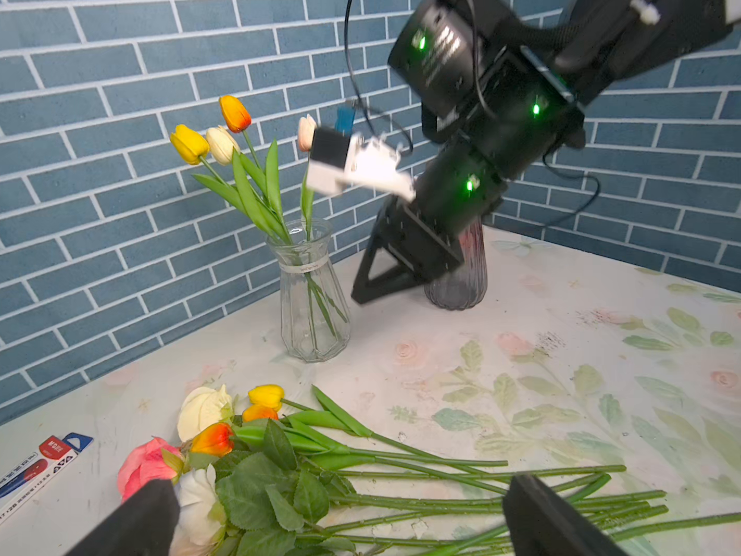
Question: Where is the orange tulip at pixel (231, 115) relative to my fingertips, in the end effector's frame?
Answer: Left by 13.1 cm, up by 6.6 cm, forward by 39.9 cm.

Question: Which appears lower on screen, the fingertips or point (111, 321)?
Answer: The fingertips.

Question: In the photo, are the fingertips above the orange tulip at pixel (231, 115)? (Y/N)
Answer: N.

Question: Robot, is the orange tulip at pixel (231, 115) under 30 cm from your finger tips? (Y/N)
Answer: N.

